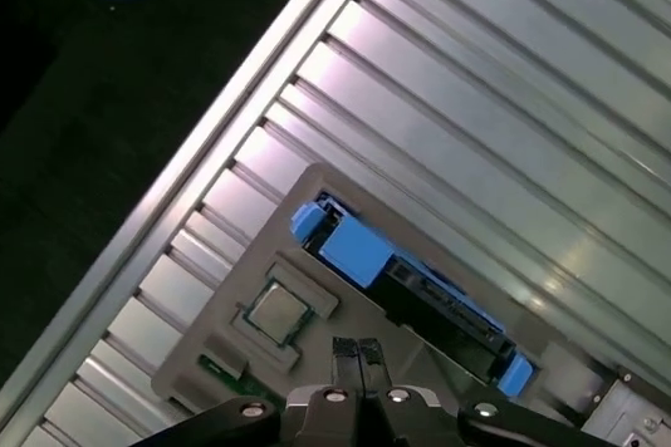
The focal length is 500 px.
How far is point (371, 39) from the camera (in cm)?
37.8
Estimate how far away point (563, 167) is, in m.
0.370
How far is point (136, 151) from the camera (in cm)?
117.9
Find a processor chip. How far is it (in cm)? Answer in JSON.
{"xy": [277, 313], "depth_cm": 34.8}
